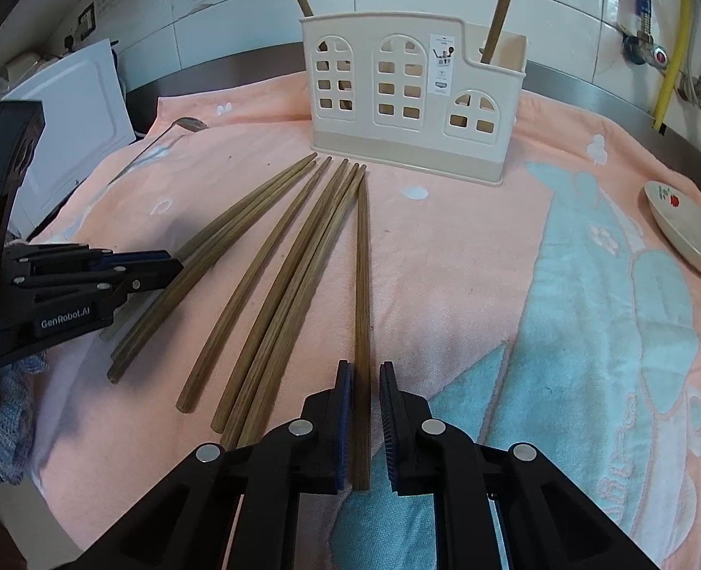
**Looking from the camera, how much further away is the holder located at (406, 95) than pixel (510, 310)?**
2.3 inches.

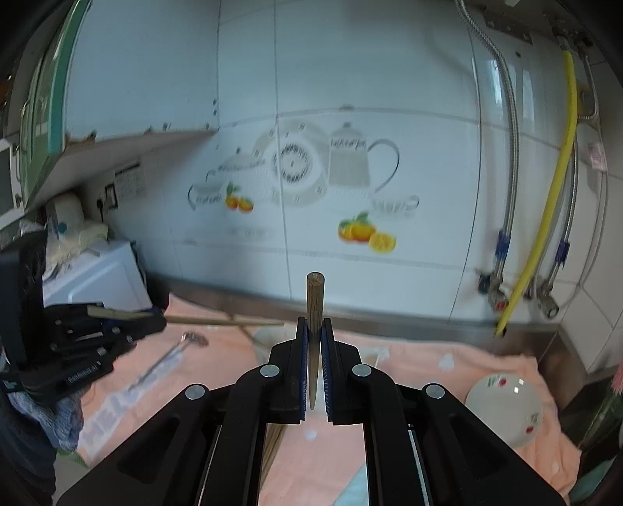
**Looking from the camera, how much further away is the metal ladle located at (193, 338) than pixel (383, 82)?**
9.2 inches.

